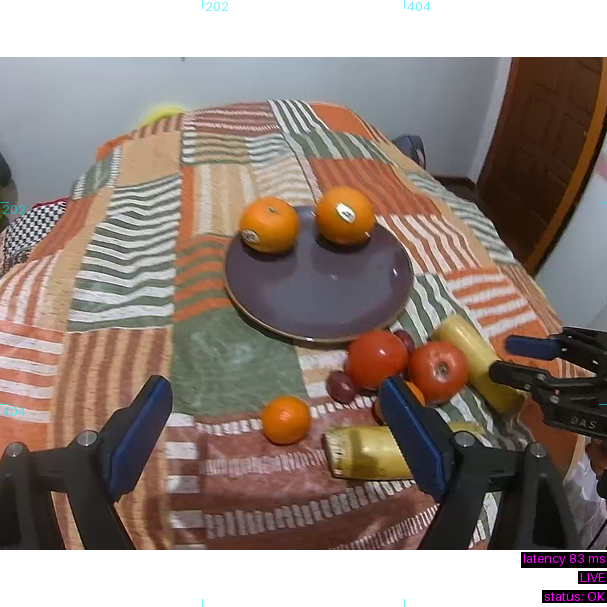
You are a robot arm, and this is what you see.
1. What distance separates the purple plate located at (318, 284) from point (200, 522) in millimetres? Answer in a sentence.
Between the purple plate located at (318, 284) and point (200, 522), the distance is 233 millimeters.
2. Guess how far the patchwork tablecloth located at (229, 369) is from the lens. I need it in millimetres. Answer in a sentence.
The patchwork tablecloth located at (229, 369) appears at a camera distance of 223 millimeters.
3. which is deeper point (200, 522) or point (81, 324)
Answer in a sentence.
Of point (200, 522) and point (81, 324), the one farther from the camera is point (81, 324).
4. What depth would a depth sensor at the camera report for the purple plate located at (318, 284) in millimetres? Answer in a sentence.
The estimated depth of the purple plate located at (318, 284) from the camera is 289 millimeters.
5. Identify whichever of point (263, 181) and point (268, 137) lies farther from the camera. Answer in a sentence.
When point (263, 181) and point (268, 137) are compared by camera distance, the farther is point (268, 137).
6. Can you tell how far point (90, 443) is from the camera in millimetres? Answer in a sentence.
From the look of it, point (90, 443) is 60 millimeters from the camera.
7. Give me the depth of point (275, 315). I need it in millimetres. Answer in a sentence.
Point (275, 315) sits 252 millimeters from the camera.
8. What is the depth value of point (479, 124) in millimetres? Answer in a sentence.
Relative to the camera, point (479, 124) sits at a depth of 1532 millimeters.
